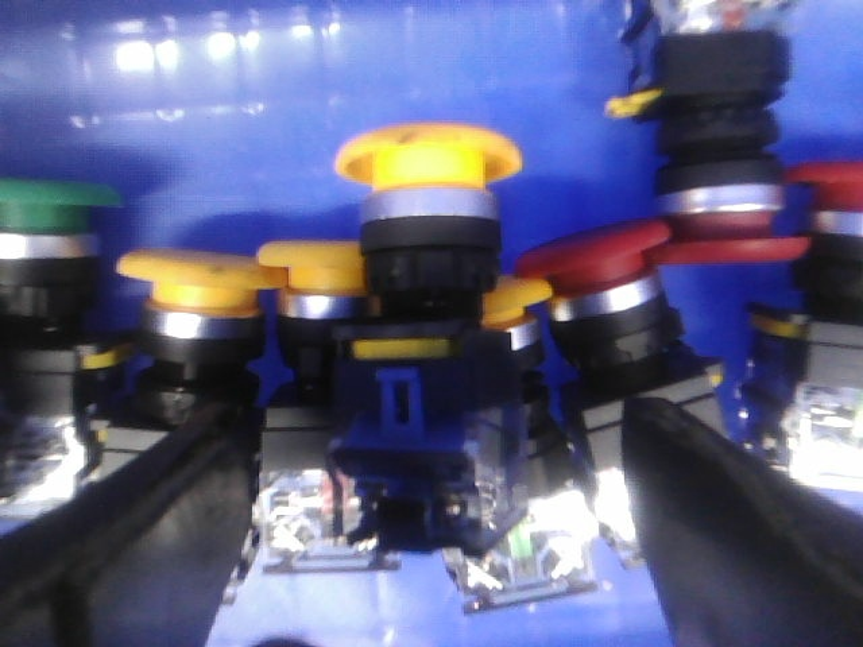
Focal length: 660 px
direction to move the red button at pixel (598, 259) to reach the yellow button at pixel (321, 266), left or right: left
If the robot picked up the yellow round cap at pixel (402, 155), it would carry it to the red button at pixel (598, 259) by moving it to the right in the frame.
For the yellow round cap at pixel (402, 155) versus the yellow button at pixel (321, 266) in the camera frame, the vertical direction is up.
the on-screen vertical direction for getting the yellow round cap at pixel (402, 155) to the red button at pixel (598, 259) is down
